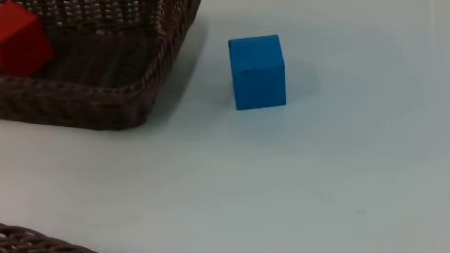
The blue cube seen at x=257, y=60 is approximately 5.0 cm in width.
